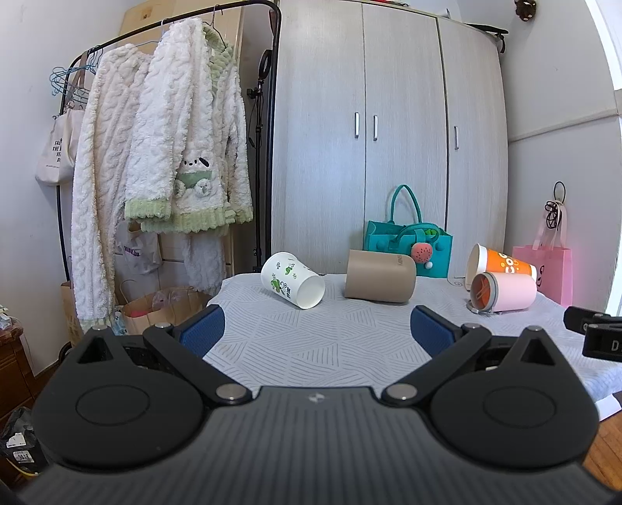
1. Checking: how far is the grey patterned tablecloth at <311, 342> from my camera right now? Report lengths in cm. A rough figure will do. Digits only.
31
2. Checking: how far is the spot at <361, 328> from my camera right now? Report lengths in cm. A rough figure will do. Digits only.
35
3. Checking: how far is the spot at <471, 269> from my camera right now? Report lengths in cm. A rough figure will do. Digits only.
50
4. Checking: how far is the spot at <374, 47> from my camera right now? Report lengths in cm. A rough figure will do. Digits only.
97
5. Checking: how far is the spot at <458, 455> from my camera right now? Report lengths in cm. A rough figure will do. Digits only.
4
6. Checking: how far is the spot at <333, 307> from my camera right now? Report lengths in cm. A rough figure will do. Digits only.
42
